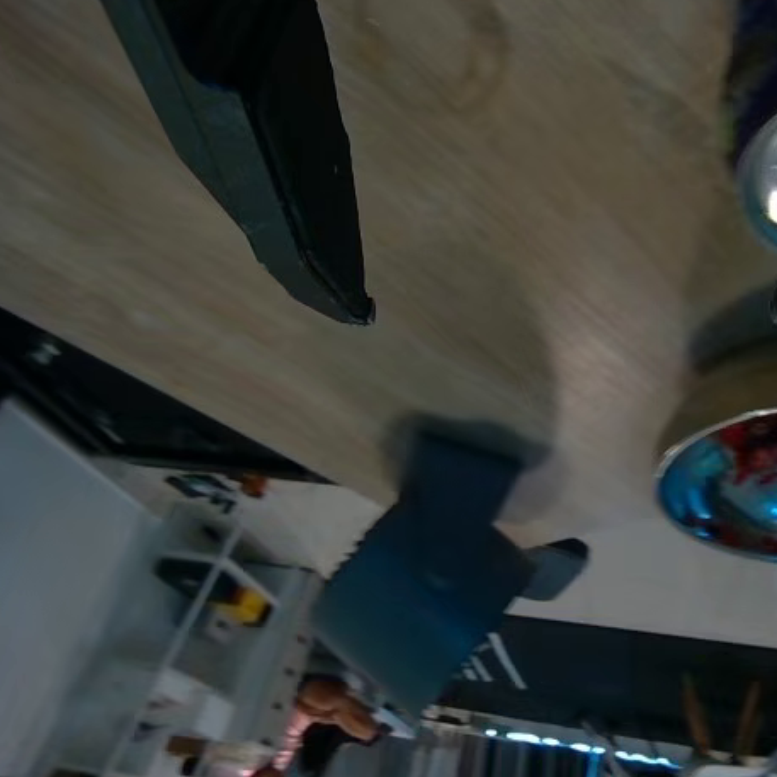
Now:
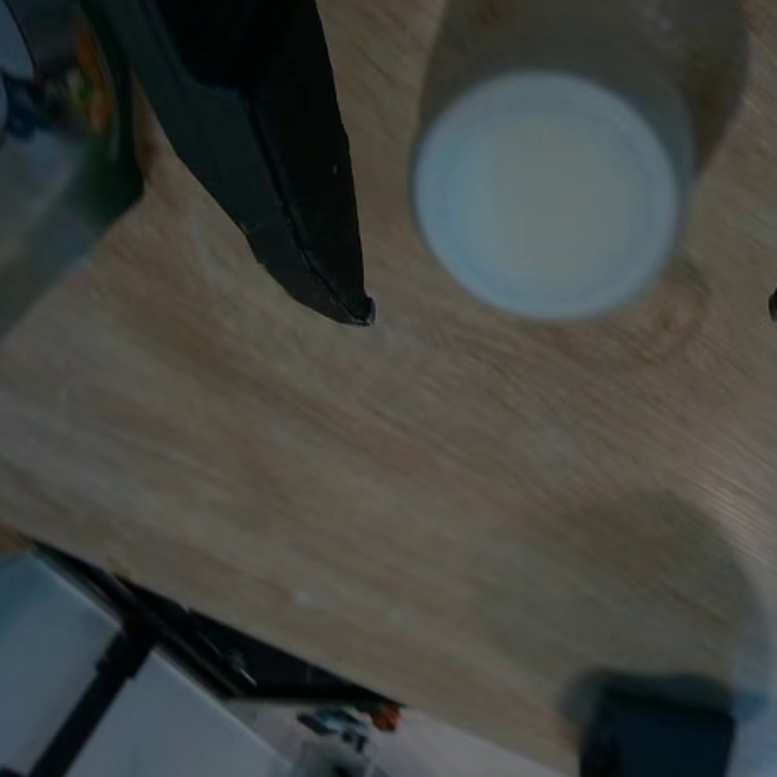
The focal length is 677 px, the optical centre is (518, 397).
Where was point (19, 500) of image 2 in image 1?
out of view
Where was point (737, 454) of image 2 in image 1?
[530, 215]
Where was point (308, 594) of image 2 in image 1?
[145, 316]
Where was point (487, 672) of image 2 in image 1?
[315, 408]
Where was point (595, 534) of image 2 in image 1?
[409, 280]
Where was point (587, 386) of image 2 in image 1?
[401, 127]
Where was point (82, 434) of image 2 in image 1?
out of view
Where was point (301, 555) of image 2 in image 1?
[136, 274]
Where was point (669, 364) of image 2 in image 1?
[474, 116]
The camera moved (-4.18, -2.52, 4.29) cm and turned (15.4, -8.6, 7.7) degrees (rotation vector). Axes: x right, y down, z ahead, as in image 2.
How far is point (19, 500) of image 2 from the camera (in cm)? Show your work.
In image 1: out of view, so can't triangulate
Estimated depth ≈ 40.4 cm
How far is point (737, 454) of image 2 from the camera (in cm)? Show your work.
In image 1: (530, 215)
Lens distortion: small
Without the rotation = (530, 215) rotated by (-15.4, 8.6, -7.7) degrees = (619, 393)
Shift in x = 619 − 737 = -118 px
Pixels from centre = 619 − 518 = 101 px
Depth = (focal length × move right − pixels from centre × move ahead) / shift = (677 × (-4.18) − 101 × 4.29) / (-118) = (-2829.86 − 433.29) / (-118) = -3263.15 / (-118) = 27.7 cm
